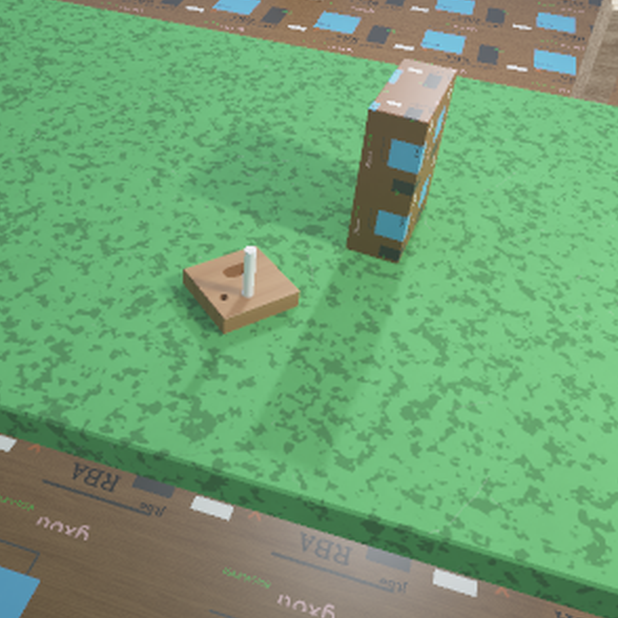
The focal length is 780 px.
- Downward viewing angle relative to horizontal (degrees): 42 degrees
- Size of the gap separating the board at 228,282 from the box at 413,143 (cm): 7.5 cm
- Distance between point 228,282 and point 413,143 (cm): 17.1 cm
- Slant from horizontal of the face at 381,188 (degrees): 90 degrees
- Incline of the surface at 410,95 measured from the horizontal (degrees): 0 degrees
